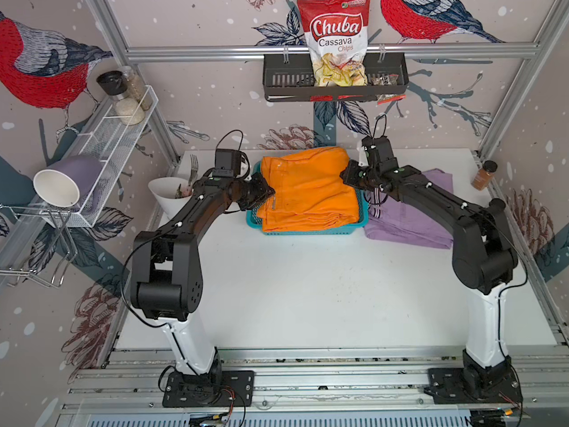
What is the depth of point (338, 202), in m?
0.93
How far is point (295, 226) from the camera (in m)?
0.91
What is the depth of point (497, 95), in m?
1.11
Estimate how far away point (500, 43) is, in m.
0.96
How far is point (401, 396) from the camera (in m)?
0.74
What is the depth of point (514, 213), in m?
1.11
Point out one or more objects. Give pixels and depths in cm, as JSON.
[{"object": "metal wire mug holder", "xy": [22, 243], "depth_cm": 59.2}, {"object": "black lidded jar", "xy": [113, 82], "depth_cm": 79.4}, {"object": "lilac mug on rack", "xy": [68, 182], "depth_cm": 61.7}, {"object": "red cassava chips bag", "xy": [335, 27], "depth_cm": 81.5}, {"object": "brown spice bottle", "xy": [481, 181], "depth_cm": 109.3}]
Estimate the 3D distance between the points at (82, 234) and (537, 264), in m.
1.28
